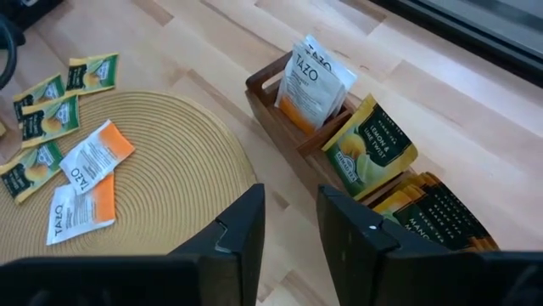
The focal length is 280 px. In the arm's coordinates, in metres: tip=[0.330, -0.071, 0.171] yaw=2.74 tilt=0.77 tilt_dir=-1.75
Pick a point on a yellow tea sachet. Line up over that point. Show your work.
Yellow tea sachet: pixel (370, 150)
Spot straight below the gripper: (318, 237)
Offset right in the image ≈ 0.051 m
Offset up in the image ≈ 0.069 m
Image right, in the arm's axes = (cos(yaw), sin(yaw)) = (cos(2.74), sin(2.74)) = (-0.920, 0.391)
Image up, in the arm's axes = (-sin(yaw), cos(yaw)) = (-0.391, -0.920)
Move = offset right × image right + offset up × image up = 0.051 × (-0.920, 0.391) + 0.069 × (-0.391, -0.920) = (-0.074, -0.044) m
New position = tip + move = (0.330, -0.071) + (-0.074, -0.044) = (0.256, -0.115) m
Length of the move = √((-0.074)² + (-0.044)²) = 0.086 m
Already lined up (within 0.02 m)? 0.086 ≥ 0.02, so no
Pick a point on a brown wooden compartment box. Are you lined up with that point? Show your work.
Brown wooden compartment box: pixel (299, 147)
Spot straight below the gripper: (318, 237)
Offset right in the image ≈ -0.012 m
Offset up in the image ≈ 0.080 m
Image right, in the arm's axes = (cos(yaw), sin(yaw)) = (cos(2.74), sin(2.74)) = (-0.920, 0.391)
Image up, in the arm's axes = (-sin(yaw), cos(yaw)) = (-0.391, -0.920)
Move = offset right × image right + offset up × image up = -0.012 × (-0.920, 0.391) + 0.080 × (-0.391, -0.920) = (-0.020, -0.078) m
New position = tip + move = (0.330, -0.071) + (-0.020, -0.078) = (0.310, -0.149) m
Length of the move = √((-0.020)² + (-0.078)²) = 0.081 m
Lined up (within 0.02 m)? 0.081 ≥ 0.02, so no
